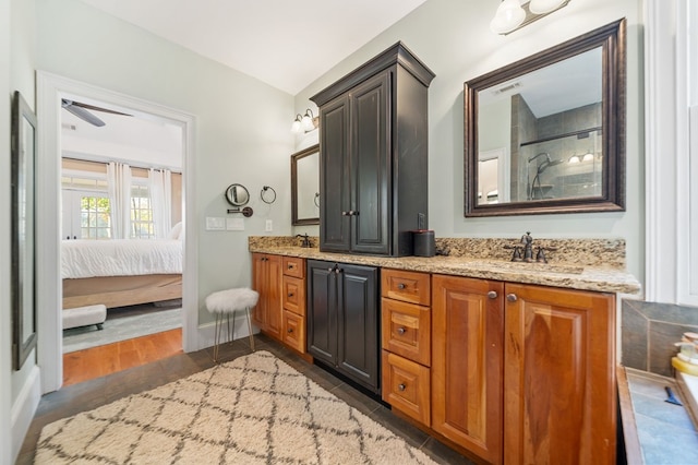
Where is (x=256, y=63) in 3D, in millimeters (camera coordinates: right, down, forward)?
(-939, -1716, 2602)

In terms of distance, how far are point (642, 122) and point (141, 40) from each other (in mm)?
3396

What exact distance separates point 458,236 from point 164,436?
6.66 ft

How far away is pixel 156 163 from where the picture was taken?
19.1 feet

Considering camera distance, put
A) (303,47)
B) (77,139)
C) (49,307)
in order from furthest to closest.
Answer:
(77,139) > (303,47) > (49,307)

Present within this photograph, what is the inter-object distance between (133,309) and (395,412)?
12.7 feet

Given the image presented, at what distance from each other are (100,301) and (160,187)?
3797 mm

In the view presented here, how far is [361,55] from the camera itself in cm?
242

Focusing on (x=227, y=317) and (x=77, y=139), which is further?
(x=77, y=139)

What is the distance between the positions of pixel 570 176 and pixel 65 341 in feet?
14.1

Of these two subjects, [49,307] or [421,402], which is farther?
[49,307]

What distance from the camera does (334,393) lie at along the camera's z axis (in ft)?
5.52

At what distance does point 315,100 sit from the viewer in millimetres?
2230

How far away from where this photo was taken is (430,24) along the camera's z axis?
1898 mm

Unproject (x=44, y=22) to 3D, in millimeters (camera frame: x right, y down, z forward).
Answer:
(-2090, -1439, 1751)

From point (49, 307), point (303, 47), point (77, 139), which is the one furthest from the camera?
point (77, 139)

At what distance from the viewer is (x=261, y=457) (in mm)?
1186

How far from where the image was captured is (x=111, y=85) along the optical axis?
2.00 m

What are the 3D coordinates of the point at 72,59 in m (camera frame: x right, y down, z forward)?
(-2.00, -1.25, 1.85)

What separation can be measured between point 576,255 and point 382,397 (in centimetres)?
128

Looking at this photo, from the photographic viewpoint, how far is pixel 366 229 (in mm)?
1812

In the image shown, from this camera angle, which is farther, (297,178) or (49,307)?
(297,178)

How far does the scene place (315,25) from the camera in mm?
2146
